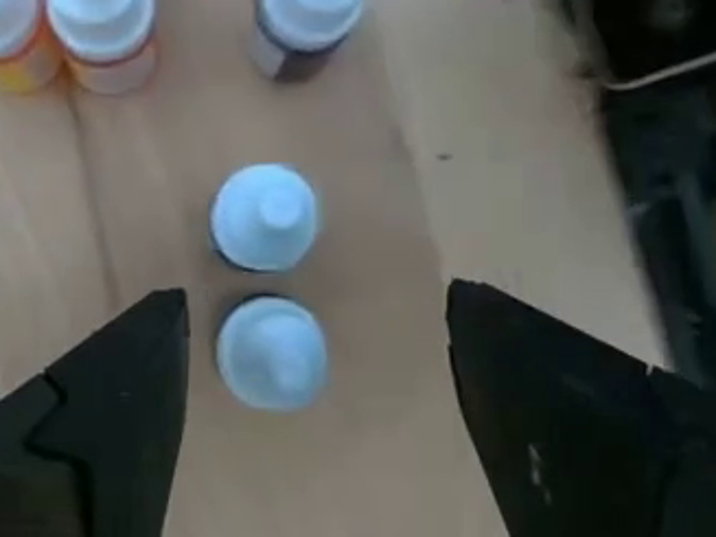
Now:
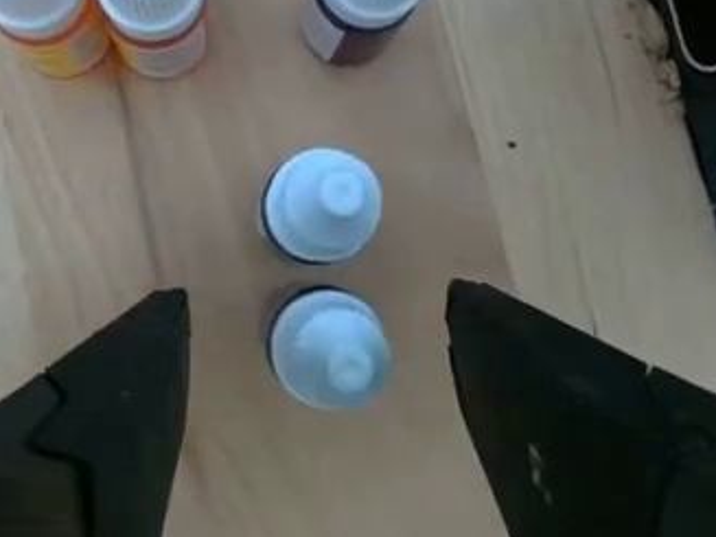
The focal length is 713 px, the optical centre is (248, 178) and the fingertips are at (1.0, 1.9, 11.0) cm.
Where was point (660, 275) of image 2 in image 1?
[582, 277]
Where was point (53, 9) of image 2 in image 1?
[7, 32]
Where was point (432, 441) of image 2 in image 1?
[367, 439]
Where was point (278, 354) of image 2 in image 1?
[224, 358]
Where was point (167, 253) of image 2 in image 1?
[119, 262]
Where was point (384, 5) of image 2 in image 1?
[321, 30]
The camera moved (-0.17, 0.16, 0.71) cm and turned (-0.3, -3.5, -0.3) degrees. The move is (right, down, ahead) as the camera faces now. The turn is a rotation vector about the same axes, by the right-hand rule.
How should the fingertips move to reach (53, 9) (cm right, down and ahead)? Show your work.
Match in image 1: (7, 32)
Lens distortion: small
Without the rotation = (7, 32) rotated by (0.3, 3.5, 0.3) degrees = (55, 30)
Parallax in y = 30 - 9 = 21 px
Pixels from centre = 30 - 178 = -148 px
Depth = (focal length × move down - pixels from centre × move ahead) / parallax = (713 × 0.16 - (-148) × 0.71) / 21 = (114.08 - (-105.08)) / 21 = 219.16 / 21 = 10.4 cm
Right of the camera = (x - centre x) × depth / focal length = (53 - 248) × 10.4 / 713 = -2.8 cm
Down from the camera = (y - centre y) × depth / focal length = (9 - 178) × 10.4 / 713 = -2.5 cm
From the fingertips = (right, down, depth) - fingertips = (-2.8, -2.5, 10.4) - (1.0, 1.9, 11.0) = (-3.8, -4.4, -0.6) cm
Between the fingers? no
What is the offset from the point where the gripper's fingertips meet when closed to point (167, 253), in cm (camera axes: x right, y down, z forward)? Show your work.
Match in image 1: (119, 262)
Lens distortion: small
Without the rotation = (119, 262) rotated by (0.3, 3.5, 0.3) degrees = (163, 257)
Parallax in x = 163 - 167 = -4 px, too small to triangulate
Depth ≈ 13.8 cm
Right of the camera = (x - centre x) × depth / focal length = (167 - 248) × 13.8 / 713 = -1.6 cm
Down from the camera = (y - centre y) × depth / focal length = (253 - 178) × 13.8 / 713 = 1.5 cm
From the fingertips = (right, down, depth) - fingertips = (-1.6, 1.5, 13.8) - (1.0, 1.9, 11.0) = (-2.6, -0.4, 2.8) cm
Between the fingers? no
